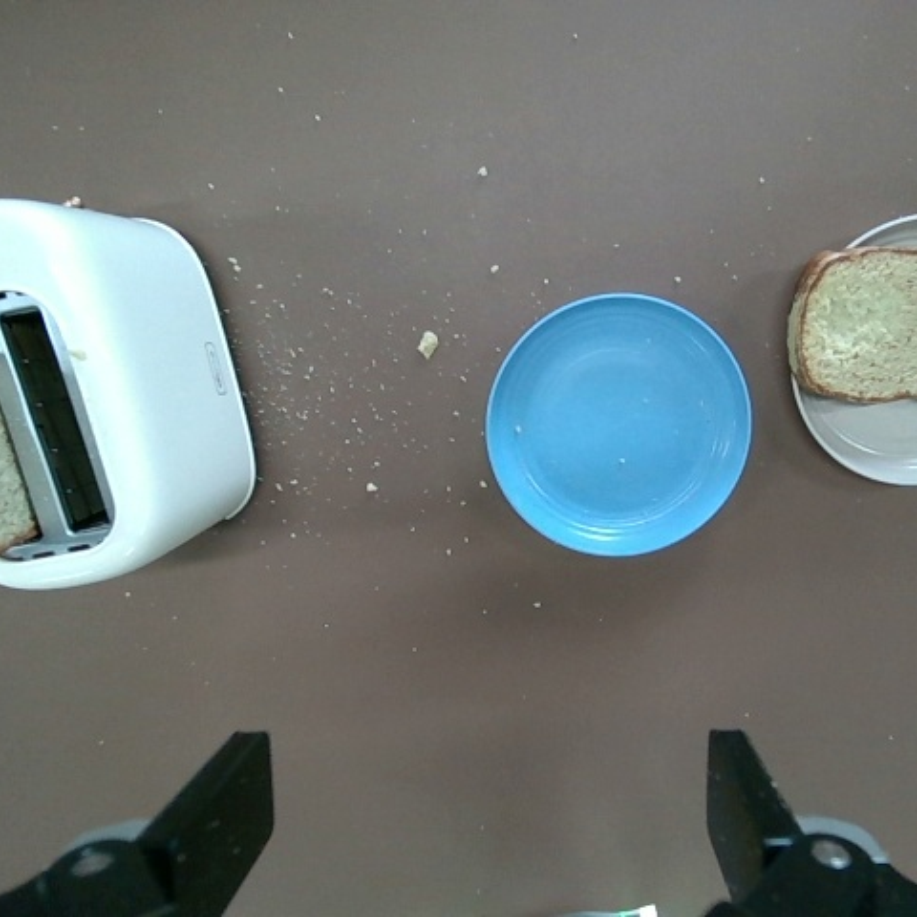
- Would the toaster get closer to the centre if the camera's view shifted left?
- Yes.
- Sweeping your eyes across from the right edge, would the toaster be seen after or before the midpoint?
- After.
